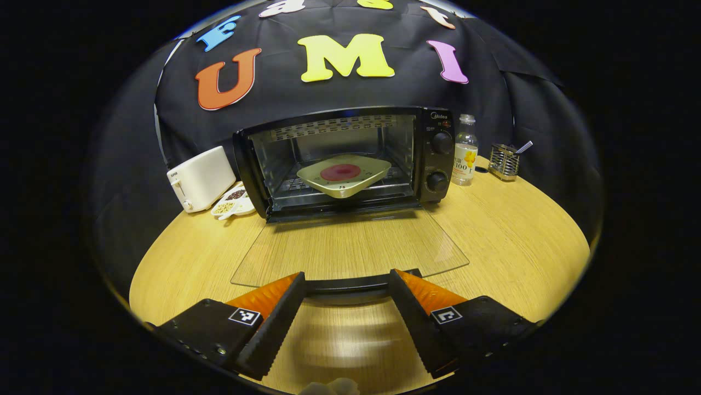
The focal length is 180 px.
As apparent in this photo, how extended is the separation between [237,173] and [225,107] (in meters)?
0.291

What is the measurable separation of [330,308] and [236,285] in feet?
0.451

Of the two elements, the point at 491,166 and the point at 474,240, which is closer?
the point at 474,240

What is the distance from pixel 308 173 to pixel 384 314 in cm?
26.8

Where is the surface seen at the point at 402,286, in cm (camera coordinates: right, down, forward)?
(3.9, 7.0, 10.9)

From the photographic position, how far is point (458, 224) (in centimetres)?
23.3

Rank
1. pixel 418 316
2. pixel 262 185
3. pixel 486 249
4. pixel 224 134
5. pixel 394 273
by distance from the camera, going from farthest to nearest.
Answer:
pixel 224 134 → pixel 262 185 → pixel 486 249 → pixel 394 273 → pixel 418 316

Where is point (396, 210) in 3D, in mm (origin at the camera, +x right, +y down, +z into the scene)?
(76, 16, 271)

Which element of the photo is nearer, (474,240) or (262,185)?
(474,240)

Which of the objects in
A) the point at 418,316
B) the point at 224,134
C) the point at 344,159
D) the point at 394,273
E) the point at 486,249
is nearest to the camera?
the point at 418,316

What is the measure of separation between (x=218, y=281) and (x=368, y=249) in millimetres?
231

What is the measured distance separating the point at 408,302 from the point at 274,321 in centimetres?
8.2

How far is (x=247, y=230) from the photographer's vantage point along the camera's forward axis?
28.6cm

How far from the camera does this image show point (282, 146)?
33.4 centimetres

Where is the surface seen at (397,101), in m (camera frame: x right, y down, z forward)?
(0.166, -0.386, 0.491)

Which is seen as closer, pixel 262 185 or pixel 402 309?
pixel 402 309

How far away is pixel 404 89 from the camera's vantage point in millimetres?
469

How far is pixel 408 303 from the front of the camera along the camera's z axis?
8.8cm

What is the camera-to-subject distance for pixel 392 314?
0.135 meters

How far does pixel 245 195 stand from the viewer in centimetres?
38.5

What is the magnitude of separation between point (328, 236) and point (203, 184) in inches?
15.04

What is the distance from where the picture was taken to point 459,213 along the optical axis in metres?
0.254

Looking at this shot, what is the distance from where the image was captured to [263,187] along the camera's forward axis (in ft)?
0.849
